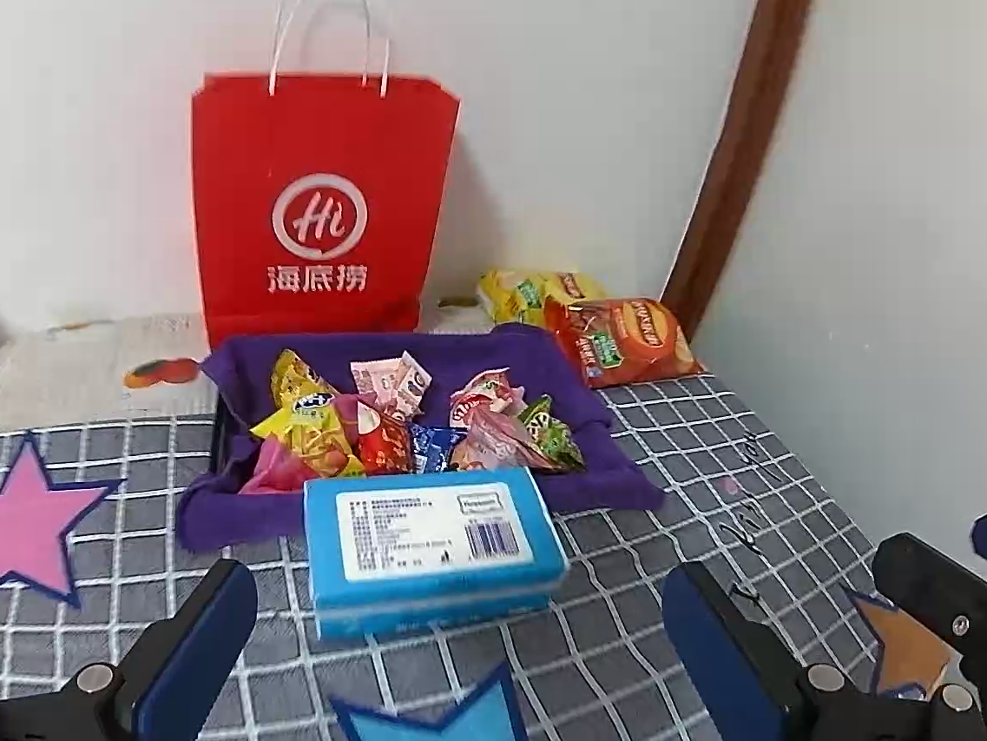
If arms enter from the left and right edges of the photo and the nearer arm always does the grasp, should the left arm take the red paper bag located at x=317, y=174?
yes
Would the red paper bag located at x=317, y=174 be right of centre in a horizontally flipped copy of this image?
yes
